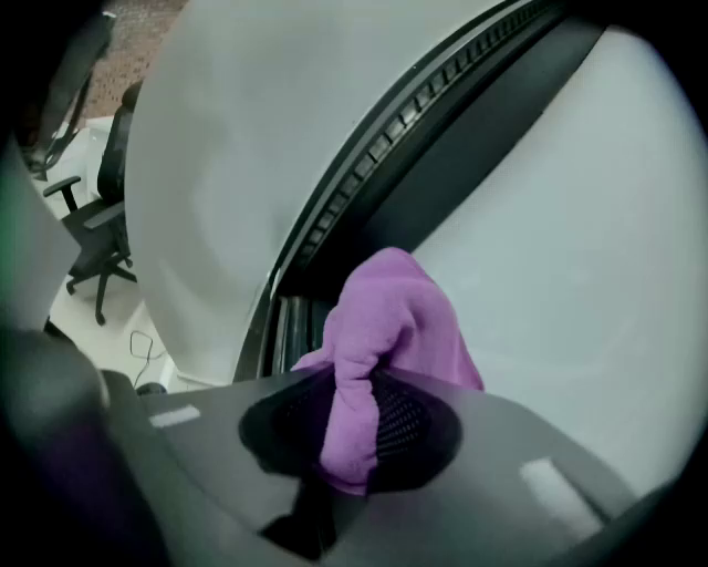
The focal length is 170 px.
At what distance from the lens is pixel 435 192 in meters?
0.109

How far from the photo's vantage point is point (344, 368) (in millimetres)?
83

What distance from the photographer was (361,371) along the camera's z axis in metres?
0.081

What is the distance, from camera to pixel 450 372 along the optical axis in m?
0.082

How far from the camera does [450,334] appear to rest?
0.085 metres

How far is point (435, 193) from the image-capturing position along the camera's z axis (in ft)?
0.360

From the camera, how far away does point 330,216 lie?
12.2 centimetres

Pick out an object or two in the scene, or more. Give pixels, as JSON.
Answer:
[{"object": "cloth", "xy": [387, 331]}, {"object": "black bottom rail", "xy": [444, 178]}]

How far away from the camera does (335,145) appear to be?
0.151 m
